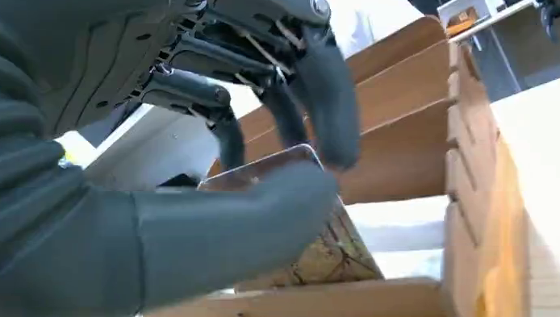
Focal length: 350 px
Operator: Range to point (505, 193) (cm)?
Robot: approximately 16.3 cm
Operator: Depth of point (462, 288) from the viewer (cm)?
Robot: approximately 9.3 cm
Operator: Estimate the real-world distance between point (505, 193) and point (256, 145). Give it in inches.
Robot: approximately 6.4 in
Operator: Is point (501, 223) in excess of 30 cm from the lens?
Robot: no
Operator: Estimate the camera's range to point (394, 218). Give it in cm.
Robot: approximately 13.9 cm
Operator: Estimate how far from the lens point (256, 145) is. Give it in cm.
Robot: approximately 26.1 cm
